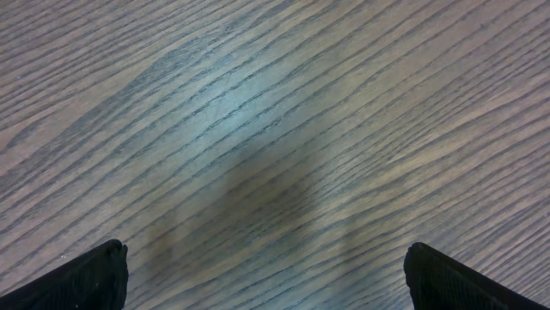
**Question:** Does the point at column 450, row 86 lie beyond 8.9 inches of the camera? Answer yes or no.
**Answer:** no

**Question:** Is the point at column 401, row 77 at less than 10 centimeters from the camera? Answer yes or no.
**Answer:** no

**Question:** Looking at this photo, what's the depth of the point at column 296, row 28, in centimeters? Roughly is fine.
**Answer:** 17 centimeters

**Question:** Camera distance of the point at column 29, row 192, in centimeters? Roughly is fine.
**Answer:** 15 centimeters

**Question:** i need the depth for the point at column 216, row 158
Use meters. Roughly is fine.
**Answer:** 0.16 meters

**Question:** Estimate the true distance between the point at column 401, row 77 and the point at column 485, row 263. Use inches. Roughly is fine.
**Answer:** 5 inches

